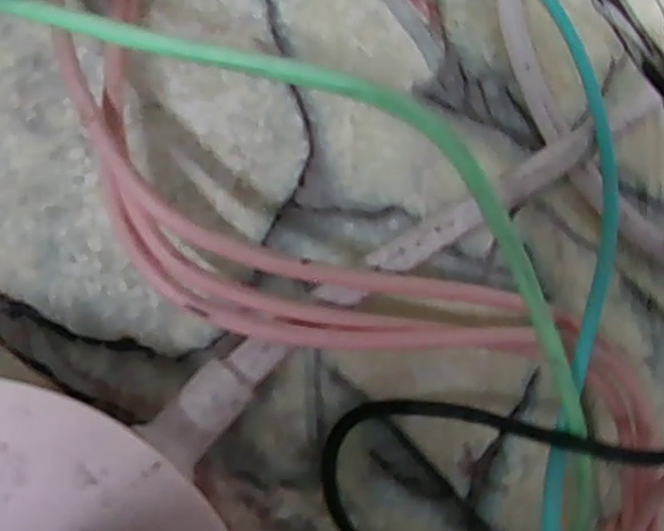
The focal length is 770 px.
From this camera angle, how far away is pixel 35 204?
0.455 ft

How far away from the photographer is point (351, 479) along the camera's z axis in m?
0.15

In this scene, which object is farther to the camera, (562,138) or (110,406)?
(562,138)

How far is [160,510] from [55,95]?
0.09 meters

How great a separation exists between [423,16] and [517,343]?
0.248 feet

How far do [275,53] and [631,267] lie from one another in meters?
0.10

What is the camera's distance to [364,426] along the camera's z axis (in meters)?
0.15

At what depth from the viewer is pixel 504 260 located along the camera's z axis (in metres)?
0.16

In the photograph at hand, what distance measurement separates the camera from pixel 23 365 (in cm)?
13.3

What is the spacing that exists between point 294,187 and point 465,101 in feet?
0.15

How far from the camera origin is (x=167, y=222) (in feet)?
0.46

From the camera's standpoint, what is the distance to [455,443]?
15.3 centimetres

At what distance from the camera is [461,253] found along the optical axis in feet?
0.53

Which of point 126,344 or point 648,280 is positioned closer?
point 126,344

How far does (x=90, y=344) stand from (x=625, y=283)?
0.406 feet

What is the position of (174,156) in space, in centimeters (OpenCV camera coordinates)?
(-3.1, -2.2, 14.8)

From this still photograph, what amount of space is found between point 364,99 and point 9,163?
0.07 metres

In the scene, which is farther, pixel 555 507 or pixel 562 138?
pixel 562 138

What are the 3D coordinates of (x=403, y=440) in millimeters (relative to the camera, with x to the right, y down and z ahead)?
(15, 34, 150)

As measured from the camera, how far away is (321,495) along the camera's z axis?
144mm

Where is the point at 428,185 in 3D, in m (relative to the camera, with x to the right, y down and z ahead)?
(0.021, -0.017, 0.162)
